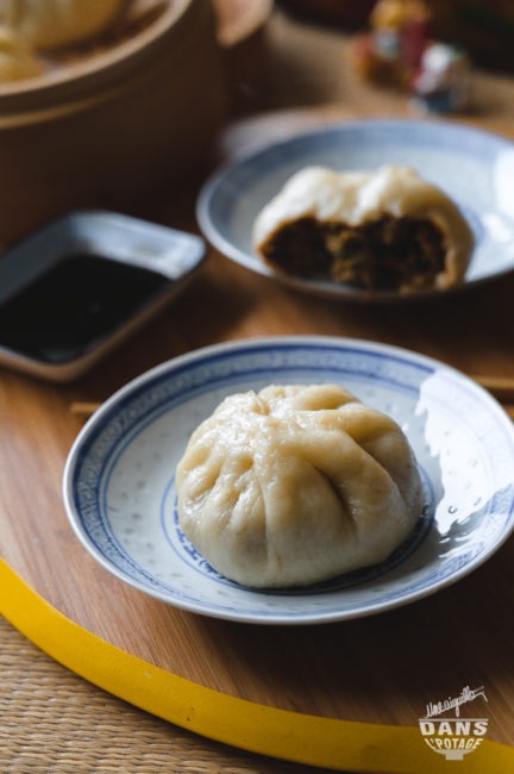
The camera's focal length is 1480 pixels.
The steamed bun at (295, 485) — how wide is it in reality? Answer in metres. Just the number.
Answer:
0.08
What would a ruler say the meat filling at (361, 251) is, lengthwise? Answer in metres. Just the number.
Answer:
0.08
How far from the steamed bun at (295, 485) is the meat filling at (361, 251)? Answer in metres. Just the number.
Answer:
0.19
